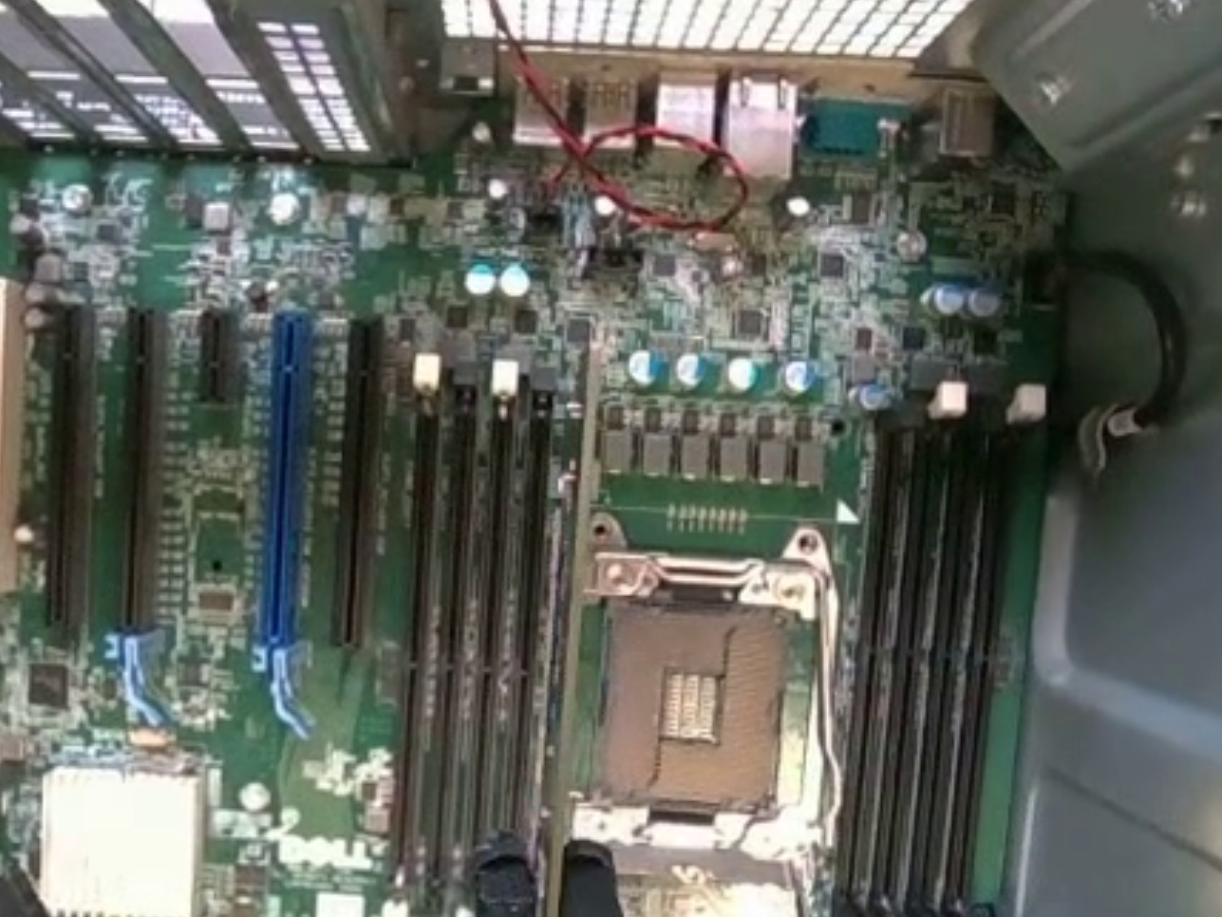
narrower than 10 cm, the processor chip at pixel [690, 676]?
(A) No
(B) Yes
B
